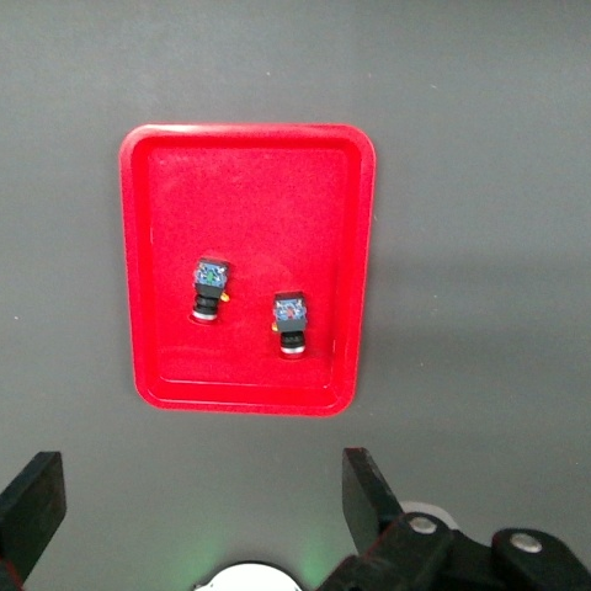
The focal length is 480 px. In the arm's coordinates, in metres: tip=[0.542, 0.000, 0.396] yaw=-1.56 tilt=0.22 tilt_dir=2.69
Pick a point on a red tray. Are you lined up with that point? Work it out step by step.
Red tray: at (139, 246)
Spot straight below the gripper: (260, 256)
Error right in the image ≈ -0.134 m
Error up in the image ≈ 0.016 m
Image right, in the arm's axes = (cos(yaw), sin(yaw)) = (cos(-1.56), sin(-1.56)) = (0.011, -1.000)
Image up, in the arm's axes = (-sin(yaw), cos(yaw)) = (1.000, 0.011)
Move = error right × image right + error up × image up = -0.134 × (0.011, -1.000) + 0.016 × (1.000, 0.011) = (0.015, 0.134) m
Goal = tip + move = (0.542, 0.000) + (0.015, 0.134) = (0.557, 0.134) m
Distance to move = √(0.015² + 0.134²) = 0.135 m
Lined up (within 0.02 m)? 0.135 ≥ 0.02, so no
